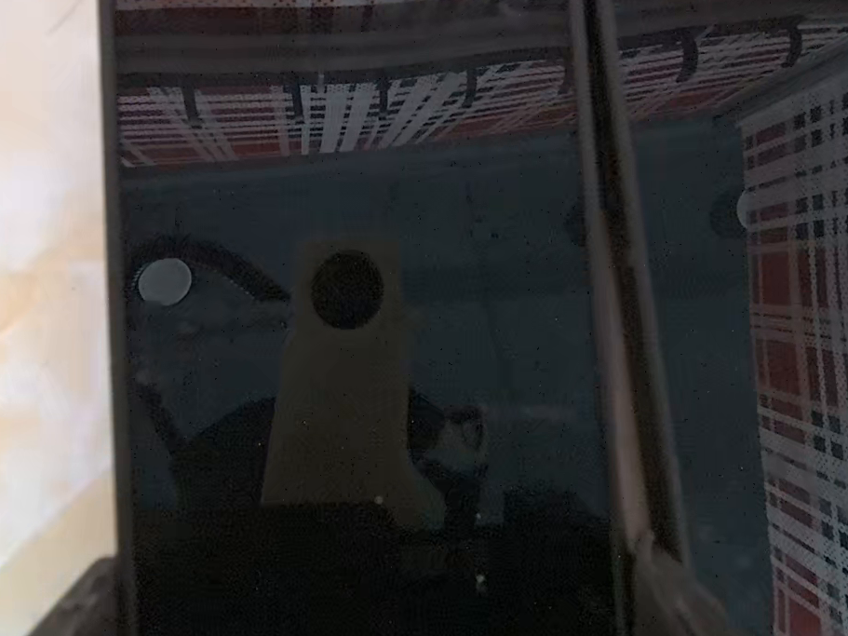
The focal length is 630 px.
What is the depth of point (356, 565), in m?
0.089
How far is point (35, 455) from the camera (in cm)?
10.9
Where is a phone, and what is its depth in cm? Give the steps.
Pixel: (372, 621)
Edges: (111, 319), (592, 304)
Size in the image = √((592 − 111)² + (319 − 304)²) = 481 px
Real size ≈ 7.2 cm
Distance from the camera = focal length × real size / size in the image = 630 × 7.2 / 481 = 9.4 cm
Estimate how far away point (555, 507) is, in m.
0.090
